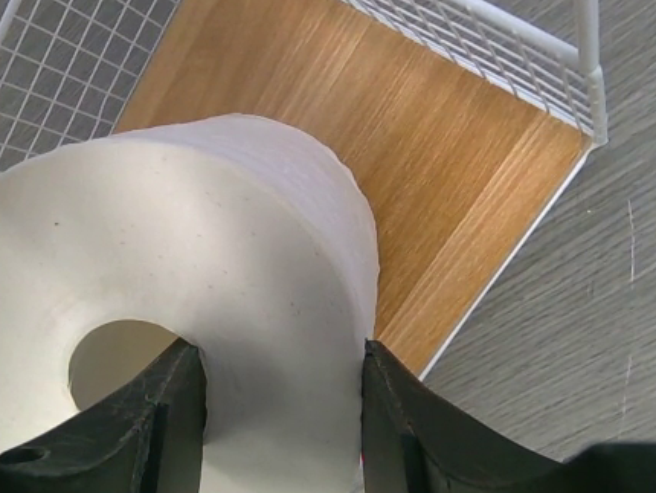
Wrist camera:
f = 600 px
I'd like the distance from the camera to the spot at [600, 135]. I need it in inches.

7.7 inches

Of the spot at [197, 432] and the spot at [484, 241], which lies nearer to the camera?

the spot at [197, 432]

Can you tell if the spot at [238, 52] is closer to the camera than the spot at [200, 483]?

no

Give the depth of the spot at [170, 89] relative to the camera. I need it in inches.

10.9 inches

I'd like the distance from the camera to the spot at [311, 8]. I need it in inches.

9.9 inches

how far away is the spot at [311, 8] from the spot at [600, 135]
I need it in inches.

4.9 inches

